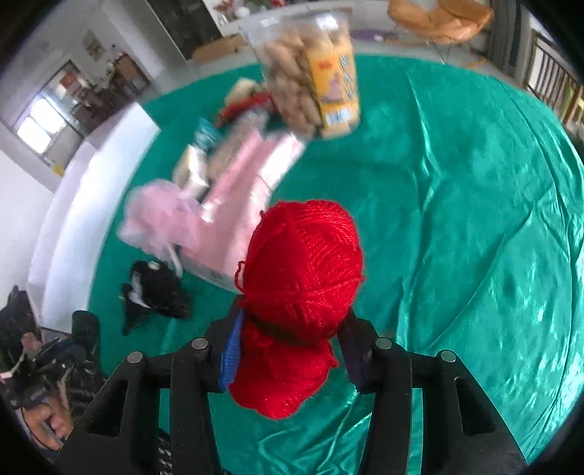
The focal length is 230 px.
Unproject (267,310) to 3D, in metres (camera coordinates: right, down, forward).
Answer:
(-0.009, 0.029, 0.093)

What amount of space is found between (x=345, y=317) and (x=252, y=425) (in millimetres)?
155

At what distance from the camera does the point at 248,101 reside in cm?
28.2

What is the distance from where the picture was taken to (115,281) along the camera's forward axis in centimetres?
27.1

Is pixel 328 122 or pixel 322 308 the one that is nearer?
pixel 322 308

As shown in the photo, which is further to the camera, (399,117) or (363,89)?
(363,89)

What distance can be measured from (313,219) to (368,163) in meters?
0.17

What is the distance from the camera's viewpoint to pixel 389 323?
6.30 inches

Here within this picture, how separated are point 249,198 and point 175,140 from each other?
0.28 metres

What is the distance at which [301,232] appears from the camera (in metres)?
0.09

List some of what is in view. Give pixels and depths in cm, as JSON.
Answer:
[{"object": "green satin cloth", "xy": [456, 204], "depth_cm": 17.8}]

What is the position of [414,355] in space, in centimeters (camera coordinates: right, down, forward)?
(4.8, 4.4, 6.9)

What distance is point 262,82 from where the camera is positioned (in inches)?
11.57

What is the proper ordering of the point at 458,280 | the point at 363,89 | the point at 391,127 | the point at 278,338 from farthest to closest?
the point at 363,89
the point at 391,127
the point at 458,280
the point at 278,338

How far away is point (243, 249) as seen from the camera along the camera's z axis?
21.2 centimetres

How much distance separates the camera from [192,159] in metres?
0.27

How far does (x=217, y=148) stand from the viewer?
0.27 meters

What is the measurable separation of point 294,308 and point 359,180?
0.568 ft
